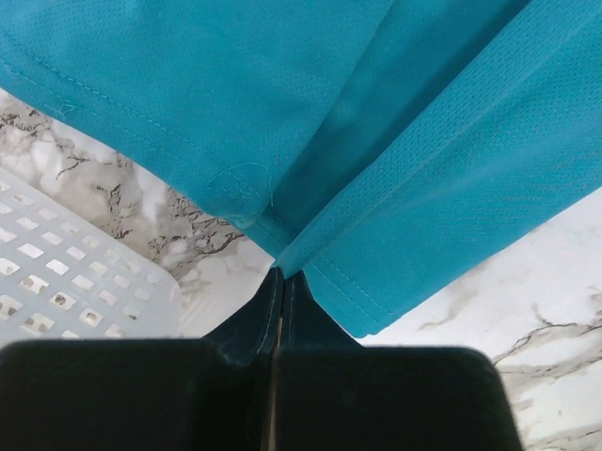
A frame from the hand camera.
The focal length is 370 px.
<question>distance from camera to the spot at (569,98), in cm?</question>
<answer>11.8</answer>
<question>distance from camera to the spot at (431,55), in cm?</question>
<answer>12.6</answer>
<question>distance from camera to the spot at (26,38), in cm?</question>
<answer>12.7</answer>
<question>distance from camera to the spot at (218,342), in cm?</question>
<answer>7.6</answer>
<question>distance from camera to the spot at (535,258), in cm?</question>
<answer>17.0</answer>
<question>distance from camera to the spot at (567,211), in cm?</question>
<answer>15.7</answer>
